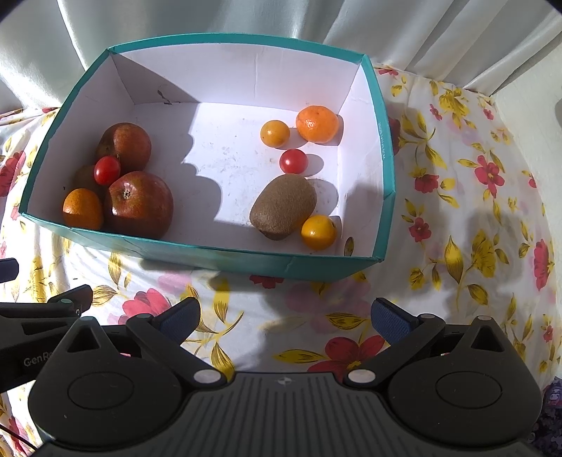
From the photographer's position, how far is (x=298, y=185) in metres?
0.238

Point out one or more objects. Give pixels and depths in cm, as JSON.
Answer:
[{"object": "teal box", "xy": [218, 253], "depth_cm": 15.5}, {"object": "yellow tomato", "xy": [275, 132], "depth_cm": 26.2}, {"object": "flowery cloth", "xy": [474, 196], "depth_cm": 29.8}, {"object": "mandarin", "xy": [317, 124], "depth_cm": 26.3}, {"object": "red cherry tomato", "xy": [106, 171], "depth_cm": 19.5}, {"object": "kiwi", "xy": [282, 206], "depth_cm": 23.1}]

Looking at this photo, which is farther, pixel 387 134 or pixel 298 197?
pixel 298 197

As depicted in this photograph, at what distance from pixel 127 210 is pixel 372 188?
203mm

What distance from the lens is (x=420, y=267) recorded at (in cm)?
26.4

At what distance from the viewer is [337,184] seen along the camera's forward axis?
0.914 ft

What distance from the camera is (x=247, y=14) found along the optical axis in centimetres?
24.2

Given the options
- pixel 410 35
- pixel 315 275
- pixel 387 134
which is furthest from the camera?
pixel 410 35

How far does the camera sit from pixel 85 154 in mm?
217

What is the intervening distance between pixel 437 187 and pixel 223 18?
14.01 inches

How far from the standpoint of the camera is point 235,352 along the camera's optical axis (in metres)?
0.226

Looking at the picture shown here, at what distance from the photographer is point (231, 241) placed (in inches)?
9.92

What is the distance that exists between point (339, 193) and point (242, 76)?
171mm

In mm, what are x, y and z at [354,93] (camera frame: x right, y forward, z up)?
(74, 239, 150)

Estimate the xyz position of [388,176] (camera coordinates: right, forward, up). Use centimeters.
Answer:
(7.3, 17.0, 4.2)

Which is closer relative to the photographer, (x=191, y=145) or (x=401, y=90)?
(x=191, y=145)

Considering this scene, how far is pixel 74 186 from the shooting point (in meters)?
0.197

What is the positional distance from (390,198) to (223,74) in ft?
0.738
